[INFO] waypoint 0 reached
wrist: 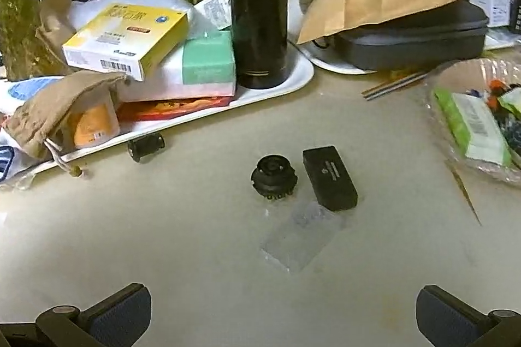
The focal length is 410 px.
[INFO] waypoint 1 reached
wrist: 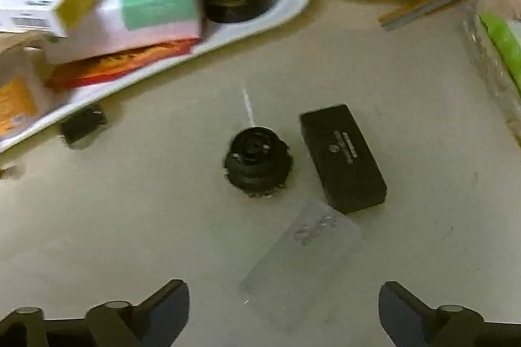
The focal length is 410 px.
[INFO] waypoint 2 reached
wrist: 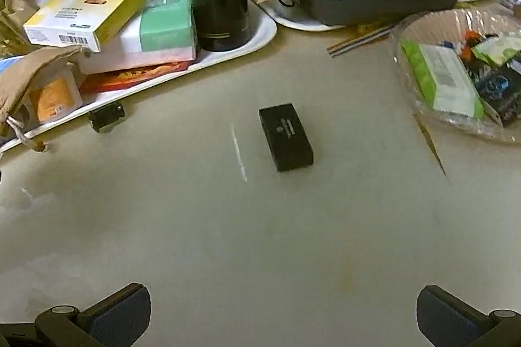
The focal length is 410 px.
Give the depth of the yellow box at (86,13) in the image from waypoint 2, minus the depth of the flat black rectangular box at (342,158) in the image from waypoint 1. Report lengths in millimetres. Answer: 135
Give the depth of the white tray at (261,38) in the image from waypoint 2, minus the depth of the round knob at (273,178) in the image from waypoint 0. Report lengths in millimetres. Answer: 103
